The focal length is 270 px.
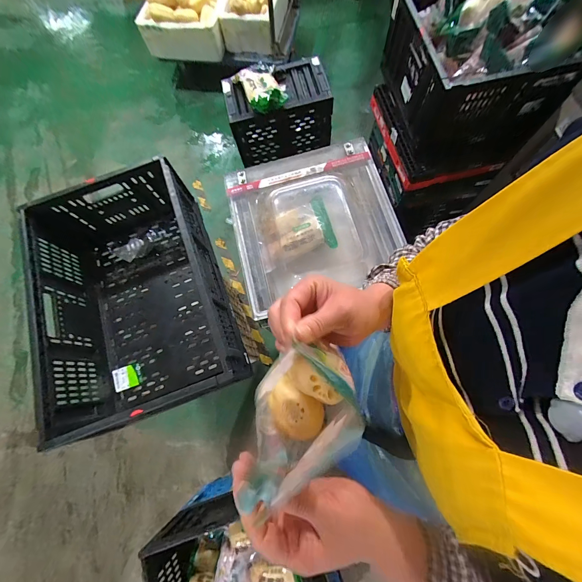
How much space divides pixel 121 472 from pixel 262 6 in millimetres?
2722

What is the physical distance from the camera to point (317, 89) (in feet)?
3.47

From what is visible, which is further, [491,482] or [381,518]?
[381,518]

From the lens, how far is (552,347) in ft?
0.59

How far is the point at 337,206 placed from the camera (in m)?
0.80

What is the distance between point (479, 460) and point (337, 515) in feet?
0.39

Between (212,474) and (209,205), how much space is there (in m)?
1.38

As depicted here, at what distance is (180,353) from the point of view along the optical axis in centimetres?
77.5

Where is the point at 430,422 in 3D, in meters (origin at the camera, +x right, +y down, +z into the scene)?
(0.126, 0.118, 0.248)

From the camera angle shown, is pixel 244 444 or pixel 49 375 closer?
pixel 49 375

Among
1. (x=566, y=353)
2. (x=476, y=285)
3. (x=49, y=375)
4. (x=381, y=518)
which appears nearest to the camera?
(x=566, y=353)

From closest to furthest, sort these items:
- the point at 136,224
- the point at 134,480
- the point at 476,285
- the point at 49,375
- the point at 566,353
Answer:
the point at 566,353 → the point at 476,285 → the point at 49,375 → the point at 136,224 → the point at 134,480

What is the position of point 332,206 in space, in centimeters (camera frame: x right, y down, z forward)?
(12.1, -24.5, 79.4)

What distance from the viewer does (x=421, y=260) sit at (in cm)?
24.4

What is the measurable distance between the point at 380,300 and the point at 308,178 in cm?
61.2

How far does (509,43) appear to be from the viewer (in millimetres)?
629

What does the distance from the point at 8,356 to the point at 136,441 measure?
86.7 centimetres

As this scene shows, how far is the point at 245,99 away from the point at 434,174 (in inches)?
31.61

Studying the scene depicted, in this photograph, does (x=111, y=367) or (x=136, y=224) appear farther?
(x=136, y=224)

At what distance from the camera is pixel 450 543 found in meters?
0.26

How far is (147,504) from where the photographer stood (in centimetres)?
120.9

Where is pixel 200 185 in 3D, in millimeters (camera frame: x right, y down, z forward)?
(-569, -661, 1726)

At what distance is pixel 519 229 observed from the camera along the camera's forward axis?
7.68 inches
